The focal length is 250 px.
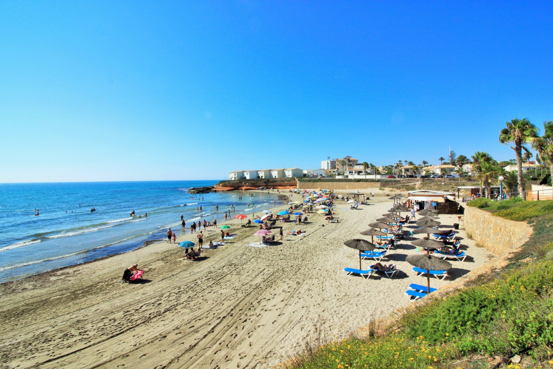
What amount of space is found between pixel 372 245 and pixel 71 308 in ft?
42.0

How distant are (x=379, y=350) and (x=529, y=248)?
6.92 meters

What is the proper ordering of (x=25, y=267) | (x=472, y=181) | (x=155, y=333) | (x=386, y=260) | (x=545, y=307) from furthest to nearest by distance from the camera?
(x=472, y=181), (x=25, y=267), (x=386, y=260), (x=155, y=333), (x=545, y=307)

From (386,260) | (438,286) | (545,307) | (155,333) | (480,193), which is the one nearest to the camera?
(545,307)

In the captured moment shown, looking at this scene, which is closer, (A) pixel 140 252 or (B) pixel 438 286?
(B) pixel 438 286

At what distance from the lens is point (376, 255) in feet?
42.7

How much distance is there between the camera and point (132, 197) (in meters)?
78.9

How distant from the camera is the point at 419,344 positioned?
4215 millimetres

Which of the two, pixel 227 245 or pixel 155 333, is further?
pixel 227 245

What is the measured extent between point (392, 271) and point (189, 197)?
69.3m

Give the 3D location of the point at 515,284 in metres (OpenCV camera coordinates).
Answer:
(4.36, 1.82, 4.52)

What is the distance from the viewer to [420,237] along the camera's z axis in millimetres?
17031

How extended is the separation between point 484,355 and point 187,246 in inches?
626

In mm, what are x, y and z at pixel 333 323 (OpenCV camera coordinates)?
(1753, 4283, 7629)

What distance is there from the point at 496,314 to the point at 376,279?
6704mm

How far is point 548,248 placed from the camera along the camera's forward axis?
6.15 m

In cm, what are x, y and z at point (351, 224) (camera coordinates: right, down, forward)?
(692, 369, 2291)

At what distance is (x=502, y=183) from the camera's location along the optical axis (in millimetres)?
22062

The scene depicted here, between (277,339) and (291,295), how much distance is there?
107 inches

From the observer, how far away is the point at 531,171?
49.1 m

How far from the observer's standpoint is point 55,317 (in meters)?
9.37

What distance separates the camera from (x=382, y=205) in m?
34.7
